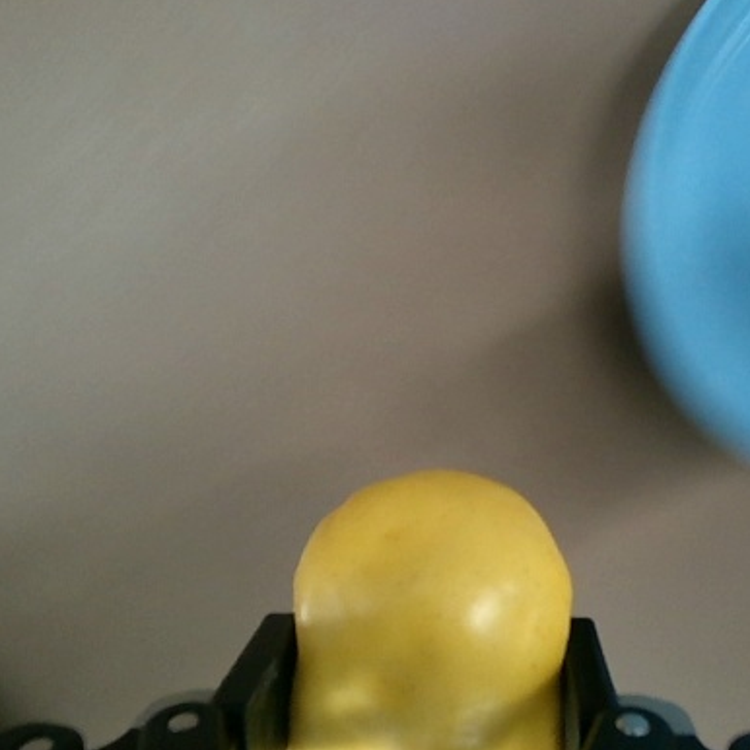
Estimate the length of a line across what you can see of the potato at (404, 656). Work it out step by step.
True span ≈ 4.9 cm
Opposite edges: (299, 653), (559, 662)
Span in pixels = √((559 − 299)² + (662 − 653)²) = 260 px
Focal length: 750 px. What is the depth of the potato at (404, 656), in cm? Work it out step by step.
Depth = focal length × true span / span in pixels = 750 × 4.9 / 260 = 14.1 cm
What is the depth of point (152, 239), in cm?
25.6
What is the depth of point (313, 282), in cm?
26.2
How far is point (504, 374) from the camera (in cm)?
27.4
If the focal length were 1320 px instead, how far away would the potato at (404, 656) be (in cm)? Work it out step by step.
Depth = focal length × true span / span in pixels = 1320 × 4.9 / 260 = 24.9 cm
